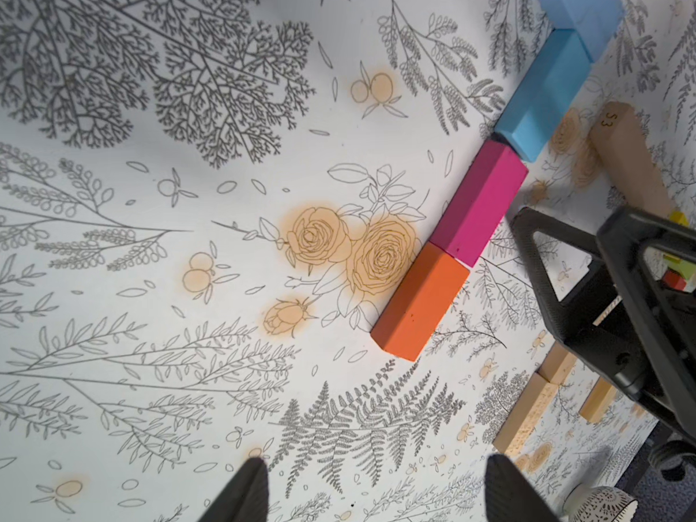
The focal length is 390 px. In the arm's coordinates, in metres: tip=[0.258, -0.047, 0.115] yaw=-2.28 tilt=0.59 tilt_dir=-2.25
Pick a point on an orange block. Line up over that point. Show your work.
Orange block: pixel (420, 308)
Where the gripper would land: (245, 290)
Offset right in the picture ≈ 0.086 m
Offset up in the picture ≈ -0.031 m
Picture right, in the arm's axes = (cos(yaw), sin(yaw)) = (cos(-2.28), sin(-2.28)) = (-0.651, -0.759)
Picture up, in the arm's axes = (-sin(yaw), cos(yaw)) = (0.759, -0.651)
Move = offset right · picture right + offset up · picture up = 0.086 · (-0.651, -0.759) + (-0.031) · (0.759, -0.651) = (-0.080, -0.045) m
Goal = tip + move = (0.258, -0.047) + (-0.080, -0.045) = (0.178, -0.092) m
Distance to move = √((-0.080)² + (-0.045)²) = 0.092 m
Already lined up (within 0.02 m)? 0.092 ≥ 0.02, so no
